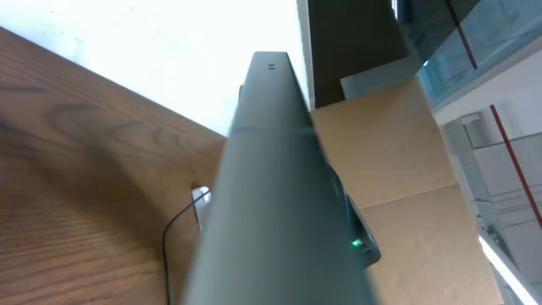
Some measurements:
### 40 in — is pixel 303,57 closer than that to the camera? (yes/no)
Yes

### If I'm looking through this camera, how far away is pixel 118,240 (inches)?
~16.3 in

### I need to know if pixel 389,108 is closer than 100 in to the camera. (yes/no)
Yes

